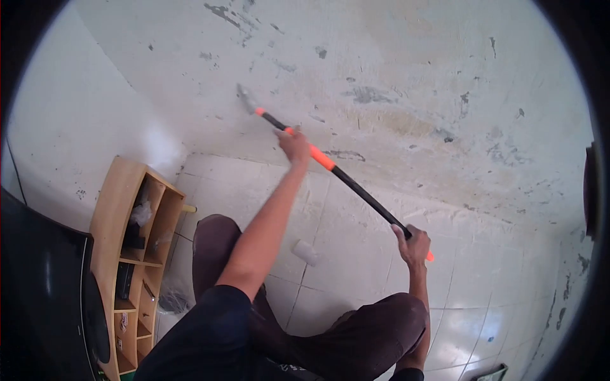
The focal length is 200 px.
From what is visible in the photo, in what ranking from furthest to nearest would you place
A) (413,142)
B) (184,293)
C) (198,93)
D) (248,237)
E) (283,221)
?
(184,293) > (198,93) > (413,142) > (283,221) > (248,237)

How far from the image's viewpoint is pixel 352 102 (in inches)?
16.00

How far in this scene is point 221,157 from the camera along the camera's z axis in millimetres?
891

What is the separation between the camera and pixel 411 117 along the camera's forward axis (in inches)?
14.89

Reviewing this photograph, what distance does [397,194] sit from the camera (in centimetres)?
72.5

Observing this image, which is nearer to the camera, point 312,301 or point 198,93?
point 198,93

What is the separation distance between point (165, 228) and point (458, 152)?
1.022 m

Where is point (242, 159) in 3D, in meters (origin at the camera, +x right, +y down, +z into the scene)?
(-0.269, -0.144, 0.865)

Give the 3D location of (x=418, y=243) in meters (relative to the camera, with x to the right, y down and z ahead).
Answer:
(0.297, 0.133, 0.416)

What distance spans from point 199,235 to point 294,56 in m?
0.415

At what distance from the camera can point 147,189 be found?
0.544 meters

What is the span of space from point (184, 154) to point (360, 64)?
96.7 cm

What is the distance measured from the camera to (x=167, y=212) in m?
0.623

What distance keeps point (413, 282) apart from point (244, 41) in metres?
0.681

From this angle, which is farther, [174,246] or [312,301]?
[174,246]

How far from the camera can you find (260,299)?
1.228ft

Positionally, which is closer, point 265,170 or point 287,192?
point 287,192

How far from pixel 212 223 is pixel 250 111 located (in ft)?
1.090

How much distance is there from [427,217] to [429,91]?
533 mm

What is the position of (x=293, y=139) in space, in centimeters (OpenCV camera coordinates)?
(-1.9, -12.0, 44.7)

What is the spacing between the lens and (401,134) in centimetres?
44.2

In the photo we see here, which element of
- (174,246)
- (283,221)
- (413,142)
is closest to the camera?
(283,221)

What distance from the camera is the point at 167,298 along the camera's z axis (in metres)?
0.581
